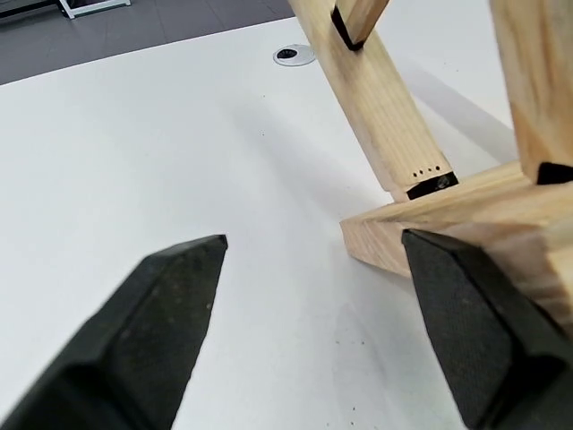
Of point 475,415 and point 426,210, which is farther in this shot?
point 426,210

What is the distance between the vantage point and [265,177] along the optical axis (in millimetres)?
257

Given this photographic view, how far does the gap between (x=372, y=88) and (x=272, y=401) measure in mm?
192

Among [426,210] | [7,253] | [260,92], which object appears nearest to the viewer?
[426,210]

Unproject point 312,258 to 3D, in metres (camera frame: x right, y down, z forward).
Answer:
(0.011, 0.022, 0.206)

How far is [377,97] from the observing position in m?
0.16

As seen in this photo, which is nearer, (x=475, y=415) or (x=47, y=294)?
(x=475, y=415)

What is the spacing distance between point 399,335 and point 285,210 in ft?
0.42

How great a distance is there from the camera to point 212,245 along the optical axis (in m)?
0.09

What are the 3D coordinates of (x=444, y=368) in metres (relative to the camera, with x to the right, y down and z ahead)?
(0.039, 0.037, 0.072)

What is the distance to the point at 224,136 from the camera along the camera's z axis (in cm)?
29.6

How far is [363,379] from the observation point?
0.16 m

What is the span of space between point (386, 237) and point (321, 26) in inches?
5.31

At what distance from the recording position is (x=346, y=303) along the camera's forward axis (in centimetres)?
18.7

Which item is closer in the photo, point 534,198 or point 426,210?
point 534,198

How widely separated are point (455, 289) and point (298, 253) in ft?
0.49

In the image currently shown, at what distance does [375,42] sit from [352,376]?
0.664 feet

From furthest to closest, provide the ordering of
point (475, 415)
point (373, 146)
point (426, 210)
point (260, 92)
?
point (260, 92) → point (373, 146) → point (426, 210) → point (475, 415)

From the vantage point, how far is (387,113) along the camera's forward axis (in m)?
0.16

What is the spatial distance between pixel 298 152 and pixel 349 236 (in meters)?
0.12

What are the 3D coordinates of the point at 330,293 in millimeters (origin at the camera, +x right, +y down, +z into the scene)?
(24, 45, 192)

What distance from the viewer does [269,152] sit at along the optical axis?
0.28 meters

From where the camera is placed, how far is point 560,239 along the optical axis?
0.06 m
